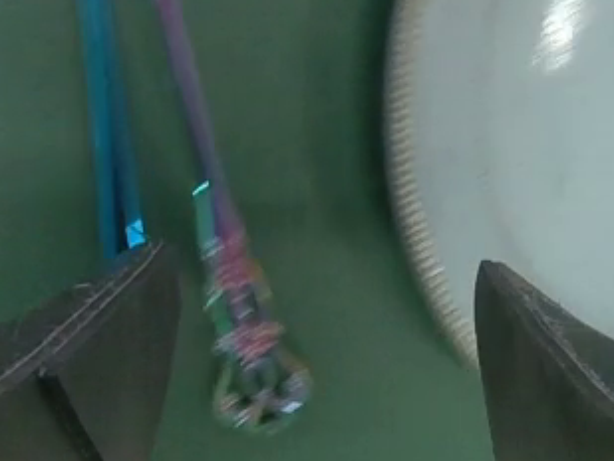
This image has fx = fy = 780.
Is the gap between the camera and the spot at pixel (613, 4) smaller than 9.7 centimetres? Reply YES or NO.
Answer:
NO
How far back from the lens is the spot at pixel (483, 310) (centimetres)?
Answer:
13.9 centimetres from the camera.
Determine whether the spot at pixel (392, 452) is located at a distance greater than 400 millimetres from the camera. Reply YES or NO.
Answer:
NO
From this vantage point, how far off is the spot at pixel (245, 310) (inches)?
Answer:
Maybe 8.2 inches.
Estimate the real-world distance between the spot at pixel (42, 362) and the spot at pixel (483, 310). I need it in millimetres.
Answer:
I get 77 millimetres.
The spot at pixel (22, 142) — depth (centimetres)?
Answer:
18.1 centimetres or so.
